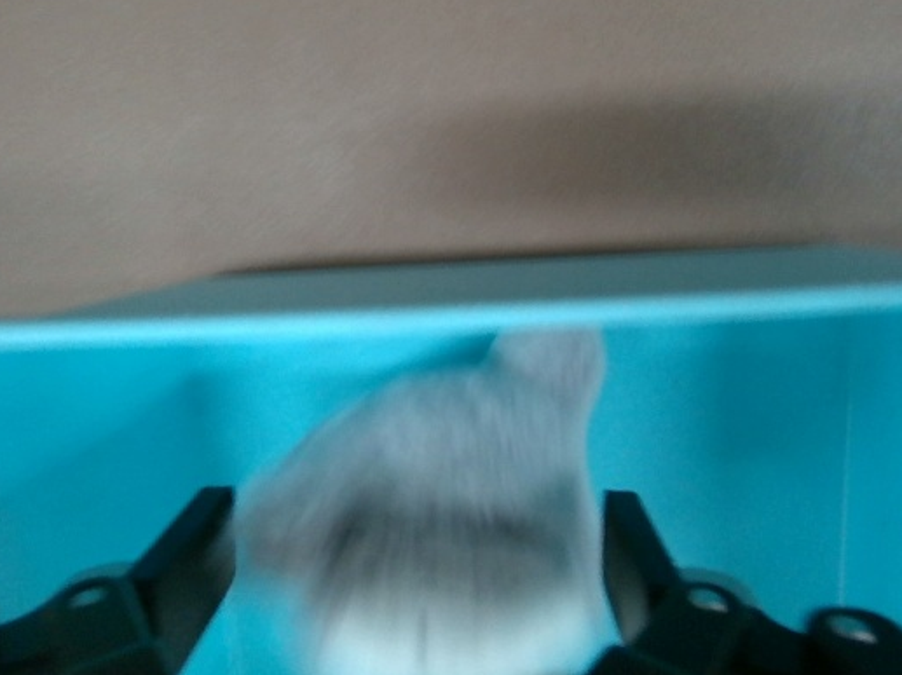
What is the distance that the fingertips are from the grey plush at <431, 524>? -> 0.007m
